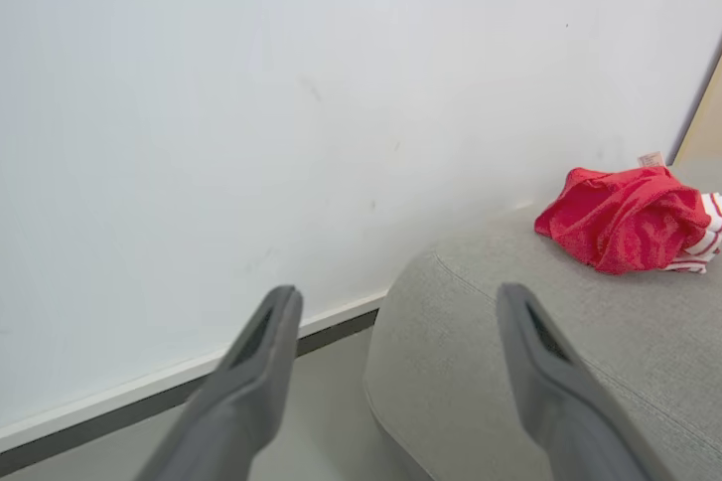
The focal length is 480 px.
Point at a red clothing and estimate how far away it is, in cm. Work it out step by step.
Location: (625, 217)
Opposite edges: (567, 177), (679, 252)
Span in the image = √((679 − 567)² + (252 − 177)²) = 135 px
Real span ≈ 12.5 cm
Distance from the camera = focal length × real span / span in the image = 480 × 12.5 / 135 = 44.4 cm
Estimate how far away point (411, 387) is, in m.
0.524
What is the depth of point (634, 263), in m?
0.448
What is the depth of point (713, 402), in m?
0.362
